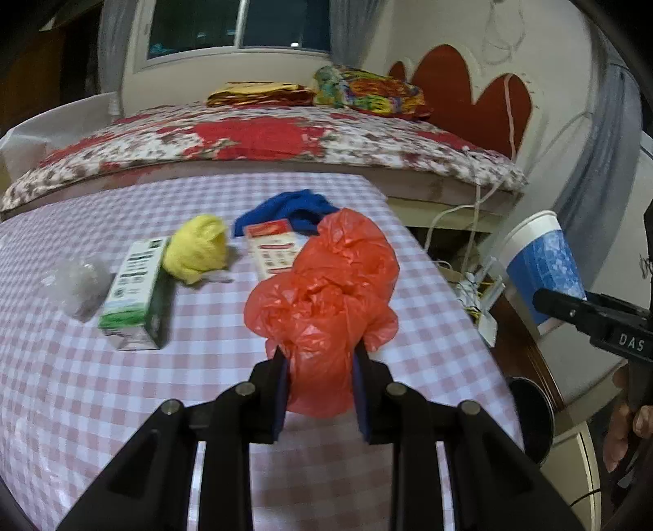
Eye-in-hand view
Query: depth from camera for the spot at pixel <416, 382>
A rough figure will do. Write numbers in words.
Result: Twenty centimetres.
Query: How distant is the spot at pixel <118, 226> from the spot at pixel <187, 398>? A rough figure will do. Write numbers in words.
Result: Thirty-three centimetres.
Query: what's the real distance the spot at pixel <300, 80> to the spot at pixel <420, 340>
A rough figure will do. Write numbers in words.
Result: Two hundred seventeen centimetres.
